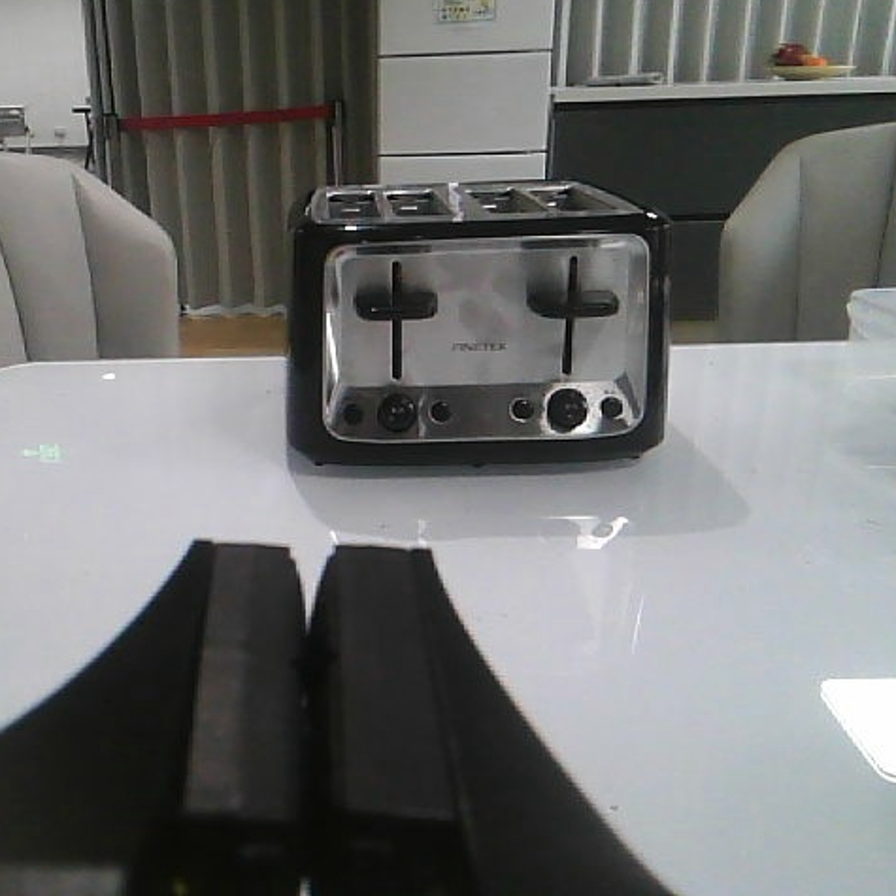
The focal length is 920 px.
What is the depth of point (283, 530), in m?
0.579
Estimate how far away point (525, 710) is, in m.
0.409
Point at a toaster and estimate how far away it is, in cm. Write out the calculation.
Pixel: (481, 321)
Edge pixels: (289, 322), (666, 322)
Size in the image = 666 - 289 = 377 px
Physical size ≈ 25.4 cm
Depth = focal length · physical size / size in the image = 920 · 25.4 / 377 = 62.0 cm
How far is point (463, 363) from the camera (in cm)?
63.4
